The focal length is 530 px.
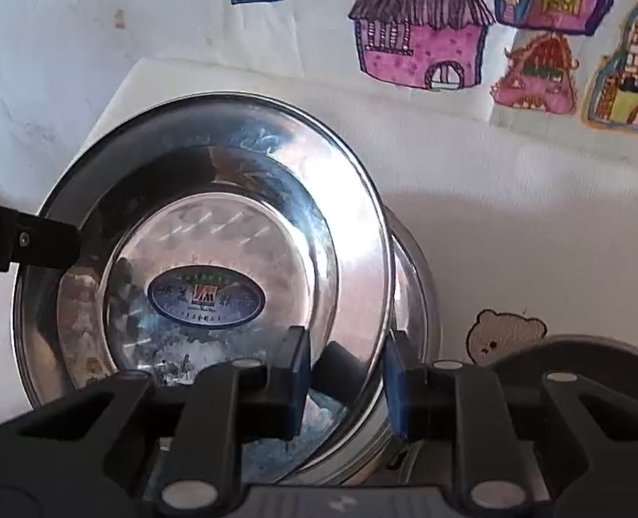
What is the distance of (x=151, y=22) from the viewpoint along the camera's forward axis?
33.3cm

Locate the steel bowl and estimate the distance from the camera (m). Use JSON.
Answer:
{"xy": [211, 234], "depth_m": 0.182}

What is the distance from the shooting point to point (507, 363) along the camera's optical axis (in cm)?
17.4

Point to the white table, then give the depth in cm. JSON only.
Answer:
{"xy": [587, 234], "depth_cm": 25.2}

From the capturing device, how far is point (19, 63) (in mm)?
445

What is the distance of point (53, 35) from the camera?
15.13 inches

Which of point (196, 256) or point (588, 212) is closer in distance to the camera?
point (196, 256)

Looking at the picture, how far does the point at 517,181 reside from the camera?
10.65 inches

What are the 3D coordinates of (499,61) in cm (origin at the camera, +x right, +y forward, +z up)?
(9.8, 25.9, 10.7)

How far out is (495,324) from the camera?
236 mm

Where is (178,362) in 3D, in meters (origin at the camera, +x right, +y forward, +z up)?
(-0.048, 0.175, -0.036)

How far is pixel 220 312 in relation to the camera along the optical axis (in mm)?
178

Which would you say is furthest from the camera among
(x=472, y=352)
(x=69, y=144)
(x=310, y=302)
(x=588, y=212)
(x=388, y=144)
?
(x=69, y=144)

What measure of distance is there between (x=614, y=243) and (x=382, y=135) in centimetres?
14.4

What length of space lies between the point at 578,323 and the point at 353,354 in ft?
0.46

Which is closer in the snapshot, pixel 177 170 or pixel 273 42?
pixel 177 170

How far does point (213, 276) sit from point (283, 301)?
0.088 ft

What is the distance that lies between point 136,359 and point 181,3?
0.24 meters

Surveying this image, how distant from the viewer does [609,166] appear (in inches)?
10.56
